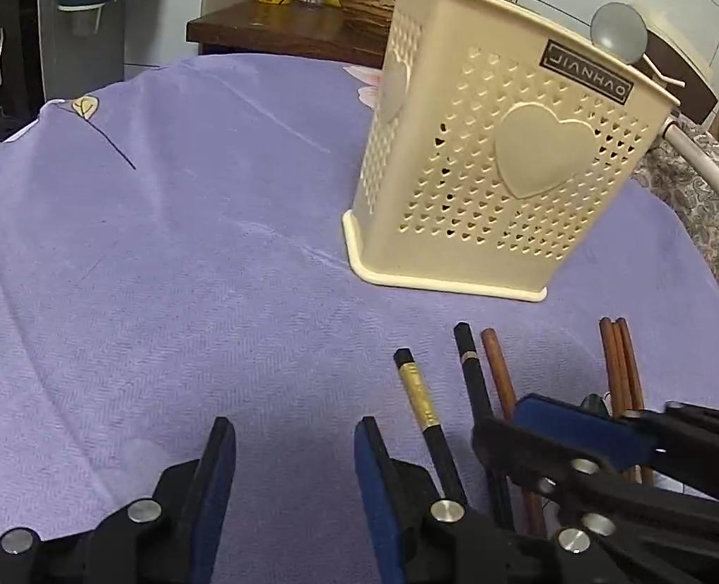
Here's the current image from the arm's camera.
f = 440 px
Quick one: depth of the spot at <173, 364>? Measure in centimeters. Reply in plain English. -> In this image, the depth of the spot at <173, 364> is roughly 16.8 cm.
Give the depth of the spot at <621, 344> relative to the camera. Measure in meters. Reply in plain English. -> The spot at <621, 344> has a depth from the camera of 0.253 m.
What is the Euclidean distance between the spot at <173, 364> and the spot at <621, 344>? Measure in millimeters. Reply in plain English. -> The spot at <173, 364> and the spot at <621, 344> are 269 mm apart.
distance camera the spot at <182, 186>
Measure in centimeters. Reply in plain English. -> Seen from the camera, the spot at <182, 186> lies at a depth of 24.8 cm.
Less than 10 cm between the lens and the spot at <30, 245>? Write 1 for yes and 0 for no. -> 0
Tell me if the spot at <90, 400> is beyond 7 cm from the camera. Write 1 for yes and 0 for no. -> 1
